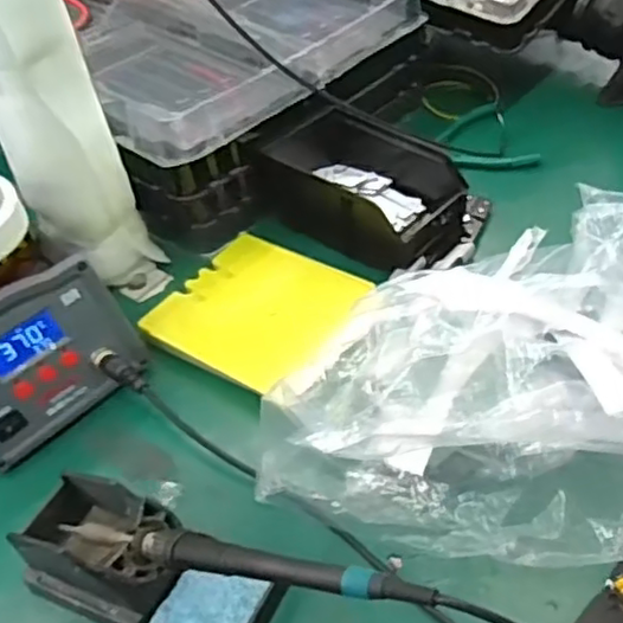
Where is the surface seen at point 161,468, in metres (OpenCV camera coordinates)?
(-0.104, 0.116, 0.563)

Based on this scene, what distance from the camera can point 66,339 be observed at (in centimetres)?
56.8

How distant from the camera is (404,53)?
819mm

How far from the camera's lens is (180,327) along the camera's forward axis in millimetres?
624

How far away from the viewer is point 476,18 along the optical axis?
79.0cm

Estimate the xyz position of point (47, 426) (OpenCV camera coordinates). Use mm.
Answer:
(-183, 85, 573)

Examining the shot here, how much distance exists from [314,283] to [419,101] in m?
0.343

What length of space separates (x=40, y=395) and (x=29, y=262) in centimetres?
9.3

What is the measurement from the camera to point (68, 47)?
0.574m

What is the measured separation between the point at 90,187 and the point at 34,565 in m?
0.283

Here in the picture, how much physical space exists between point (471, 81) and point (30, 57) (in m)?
0.531

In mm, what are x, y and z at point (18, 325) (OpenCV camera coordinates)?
(-192, 11, 547)

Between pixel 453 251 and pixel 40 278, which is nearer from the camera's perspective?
pixel 40 278

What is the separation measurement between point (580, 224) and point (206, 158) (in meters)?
0.320

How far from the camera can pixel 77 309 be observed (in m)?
0.565

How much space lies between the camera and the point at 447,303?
1.651ft

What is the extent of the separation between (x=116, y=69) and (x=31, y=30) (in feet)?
0.795

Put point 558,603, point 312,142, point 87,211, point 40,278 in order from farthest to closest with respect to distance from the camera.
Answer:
point 312,142, point 87,211, point 40,278, point 558,603

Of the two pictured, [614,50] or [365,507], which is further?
[614,50]

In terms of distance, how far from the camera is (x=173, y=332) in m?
0.621

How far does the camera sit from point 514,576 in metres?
0.450

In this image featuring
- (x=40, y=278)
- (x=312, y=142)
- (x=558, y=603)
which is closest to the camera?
(x=558, y=603)

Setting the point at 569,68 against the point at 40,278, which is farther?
the point at 569,68
